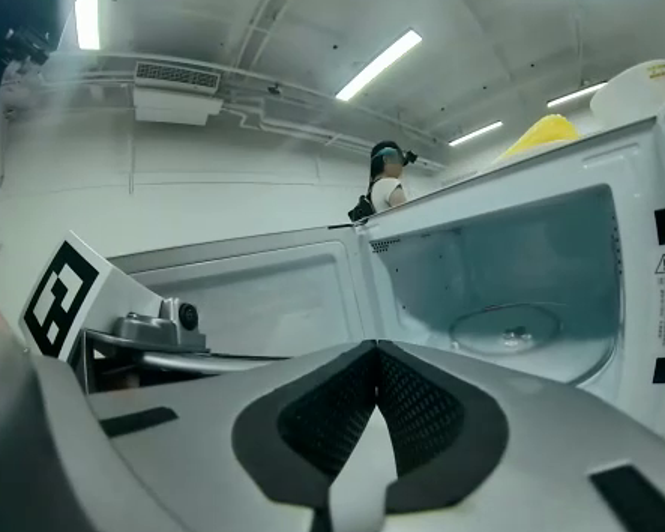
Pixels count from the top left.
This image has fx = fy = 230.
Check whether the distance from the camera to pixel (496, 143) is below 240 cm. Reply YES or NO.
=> NO.
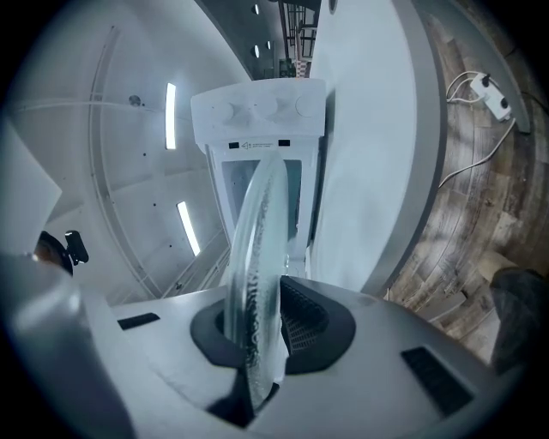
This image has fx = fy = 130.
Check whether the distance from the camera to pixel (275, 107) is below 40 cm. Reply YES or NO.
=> YES.
